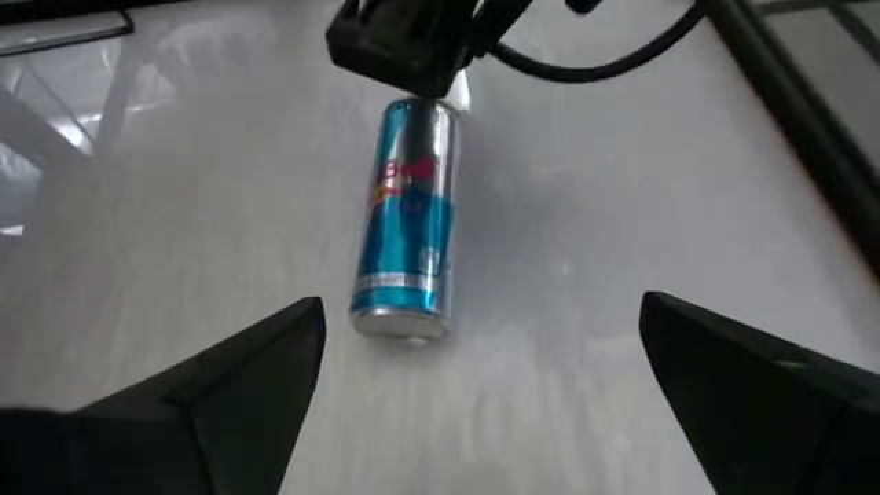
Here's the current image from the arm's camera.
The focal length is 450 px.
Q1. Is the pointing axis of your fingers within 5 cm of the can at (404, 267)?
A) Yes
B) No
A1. A)

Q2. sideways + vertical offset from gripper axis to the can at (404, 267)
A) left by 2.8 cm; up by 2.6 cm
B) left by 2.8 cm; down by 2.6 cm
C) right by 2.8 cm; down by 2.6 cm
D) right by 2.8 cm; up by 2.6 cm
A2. B)

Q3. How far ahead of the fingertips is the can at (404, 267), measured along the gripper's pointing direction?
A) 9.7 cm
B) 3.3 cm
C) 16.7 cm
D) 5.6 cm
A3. A)

